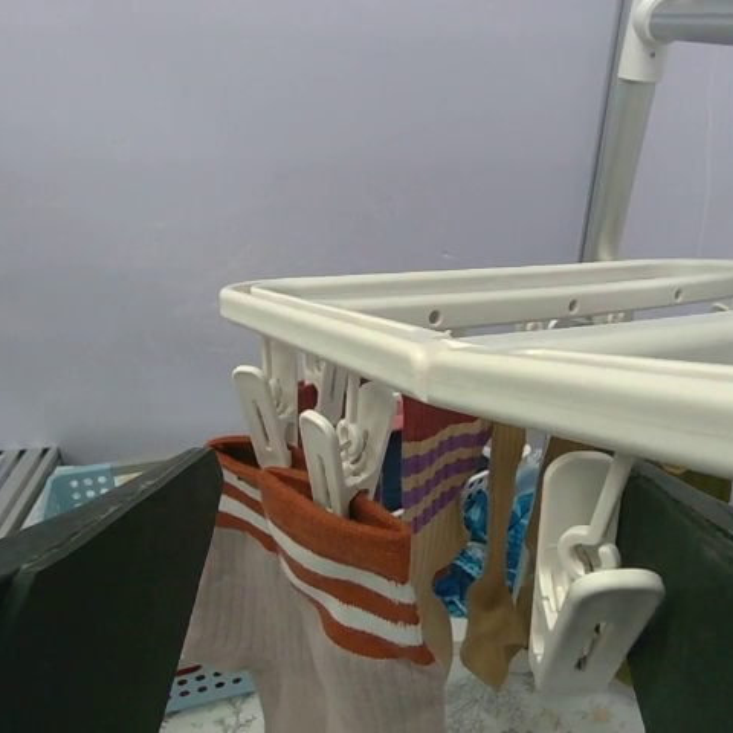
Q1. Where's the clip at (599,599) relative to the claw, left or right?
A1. Looks like right.

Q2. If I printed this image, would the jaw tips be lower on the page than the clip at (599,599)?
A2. No.

